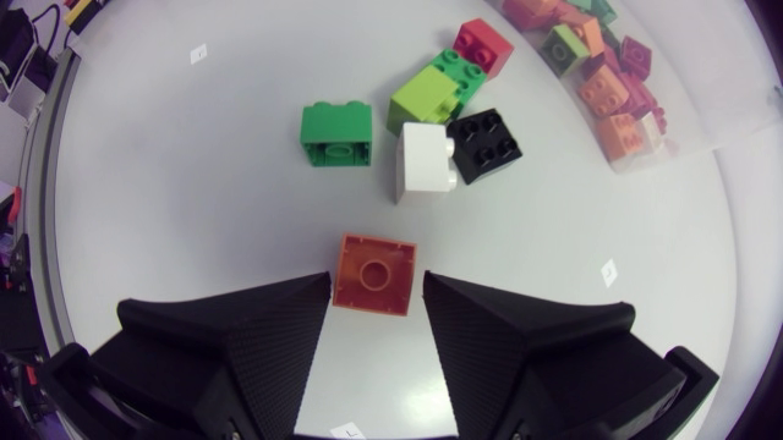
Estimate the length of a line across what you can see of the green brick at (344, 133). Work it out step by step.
Physical size ≈ 3.1 cm
Endpoints: (301, 133), (371, 133)
Apparent size = 371 - 301 = 70 px
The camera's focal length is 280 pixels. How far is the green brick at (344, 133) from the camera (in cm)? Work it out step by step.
Depth = focal length · physical size / apparent size = 280 · 3.1 / 70 = 12.4 cm
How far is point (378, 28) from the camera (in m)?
0.17
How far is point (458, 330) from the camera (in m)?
0.08
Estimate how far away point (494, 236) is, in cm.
14.3
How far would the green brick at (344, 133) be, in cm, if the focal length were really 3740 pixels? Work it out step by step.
Depth = focal length · physical size / apparent size = 3740 · 3.1 / 70 = 165.6 cm
